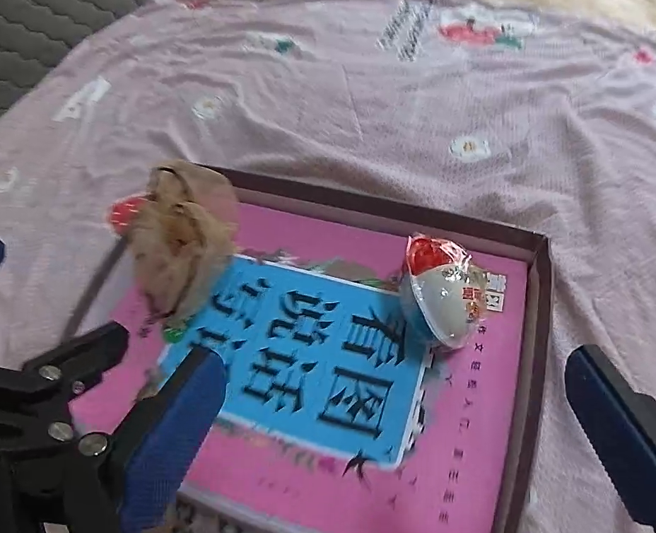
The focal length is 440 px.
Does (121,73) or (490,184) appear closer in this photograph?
(490,184)

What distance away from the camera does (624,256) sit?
281mm

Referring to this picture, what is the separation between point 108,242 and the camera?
34.9 cm

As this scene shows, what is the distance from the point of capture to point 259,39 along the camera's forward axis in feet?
1.68

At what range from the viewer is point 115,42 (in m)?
0.56

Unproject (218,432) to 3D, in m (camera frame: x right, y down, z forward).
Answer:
(-0.070, 0.102, 0.250)

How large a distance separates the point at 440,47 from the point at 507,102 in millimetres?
143

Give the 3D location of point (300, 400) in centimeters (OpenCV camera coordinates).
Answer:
(-1.8, 8.2, 25.8)

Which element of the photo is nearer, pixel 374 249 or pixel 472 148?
pixel 374 249

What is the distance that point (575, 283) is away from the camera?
27.5 centimetres

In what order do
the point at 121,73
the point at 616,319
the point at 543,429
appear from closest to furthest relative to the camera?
the point at 543,429
the point at 616,319
the point at 121,73

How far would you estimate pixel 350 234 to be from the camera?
0.33 meters

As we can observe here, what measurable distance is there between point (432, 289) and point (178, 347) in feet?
0.57

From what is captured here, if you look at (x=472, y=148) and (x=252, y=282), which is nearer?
(x=252, y=282)

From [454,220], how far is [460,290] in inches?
3.00

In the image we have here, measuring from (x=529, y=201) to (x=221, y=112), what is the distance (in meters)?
0.31

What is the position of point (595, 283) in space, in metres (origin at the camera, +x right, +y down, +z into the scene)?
(0.193, 0.016, 0.274)

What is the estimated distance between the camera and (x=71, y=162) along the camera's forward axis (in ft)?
1.36

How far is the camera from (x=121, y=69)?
0.52m

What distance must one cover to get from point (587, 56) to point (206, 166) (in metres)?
0.50

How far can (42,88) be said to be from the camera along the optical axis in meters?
0.50

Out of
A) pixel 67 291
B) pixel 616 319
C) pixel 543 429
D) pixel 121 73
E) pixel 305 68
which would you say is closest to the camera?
pixel 543 429

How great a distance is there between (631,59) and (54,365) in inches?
27.67
